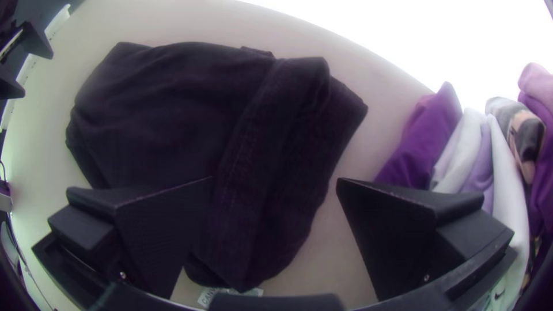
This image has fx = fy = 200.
1. How far does the camera sit from the point at x=432, y=63 in metres?
0.256 m.
2. Determine whether the point at x=329, y=115 is located at a distance greater than 0.06 m from the camera.
Yes.
3. Of the two, the point at x=258, y=16 and the point at x=299, y=129, which is closest to the camera?
The point at x=299, y=129.
4. Measured from the camera, is the point at x=281, y=191 farther than the point at x=419, y=68?
No.
5. Give me the depth of the point at x=170, y=129. (Unit: metres)
0.120 m.
